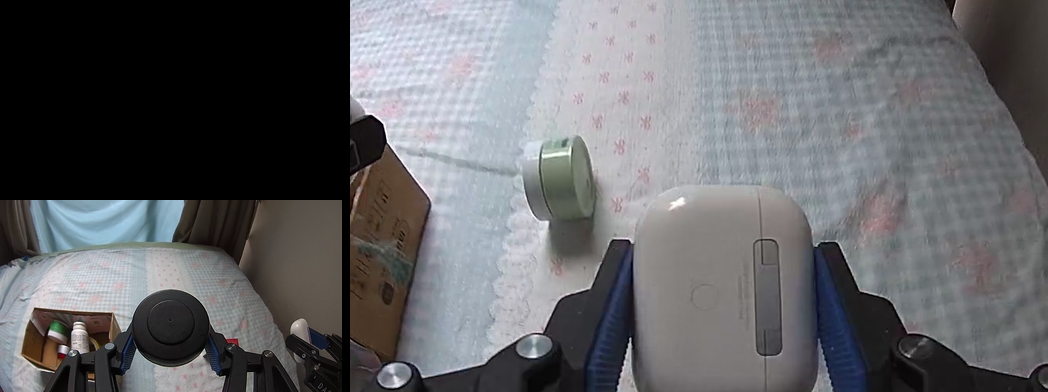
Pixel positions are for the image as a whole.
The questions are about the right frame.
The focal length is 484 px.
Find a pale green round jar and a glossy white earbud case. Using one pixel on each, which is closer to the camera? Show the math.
Pale green round jar: pixel (560, 179), depth ≈ 35.4 cm
Glossy white earbud case: pixel (724, 303), depth ≈ 9.8 cm
Comparison: 9.8 < 35.4
Answer: glossy white earbud case
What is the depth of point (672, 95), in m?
0.484
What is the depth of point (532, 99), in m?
0.482
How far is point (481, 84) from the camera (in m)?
0.500
